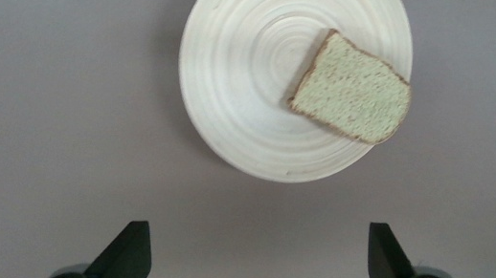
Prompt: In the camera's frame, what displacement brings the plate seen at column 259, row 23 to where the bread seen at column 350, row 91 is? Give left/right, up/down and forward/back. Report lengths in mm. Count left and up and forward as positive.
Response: [-119, -83, +29]

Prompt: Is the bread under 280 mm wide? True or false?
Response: True

